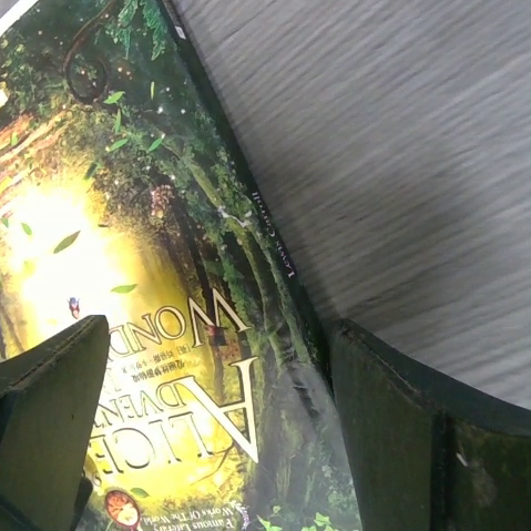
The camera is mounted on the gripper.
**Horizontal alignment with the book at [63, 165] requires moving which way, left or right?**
That's left.

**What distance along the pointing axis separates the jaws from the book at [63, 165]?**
0.051 meters or so.

